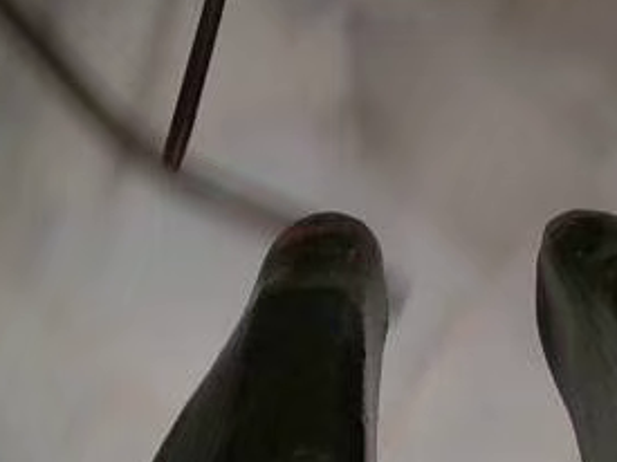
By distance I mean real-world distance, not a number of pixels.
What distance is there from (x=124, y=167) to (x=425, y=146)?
284mm

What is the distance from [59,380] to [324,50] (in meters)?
0.40

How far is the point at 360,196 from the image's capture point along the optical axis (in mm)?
844

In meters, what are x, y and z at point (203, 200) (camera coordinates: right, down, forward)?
(-0.095, -0.028, 0.836)

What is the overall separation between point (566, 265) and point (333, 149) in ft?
2.55

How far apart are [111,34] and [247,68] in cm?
13.7

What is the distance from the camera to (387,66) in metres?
0.91

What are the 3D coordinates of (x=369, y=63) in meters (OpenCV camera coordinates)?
(0.062, -0.170, 0.912)

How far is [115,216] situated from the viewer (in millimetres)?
831

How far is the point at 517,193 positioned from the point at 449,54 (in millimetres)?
173

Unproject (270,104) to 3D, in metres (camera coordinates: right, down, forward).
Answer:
(-0.036, -0.123, 0.880)

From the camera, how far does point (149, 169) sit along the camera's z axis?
0.84 meters

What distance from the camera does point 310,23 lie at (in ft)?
3.05

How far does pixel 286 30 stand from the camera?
92.0cm

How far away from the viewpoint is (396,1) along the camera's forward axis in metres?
0.96

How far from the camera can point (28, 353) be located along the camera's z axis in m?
0.79

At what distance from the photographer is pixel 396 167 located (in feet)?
2.82
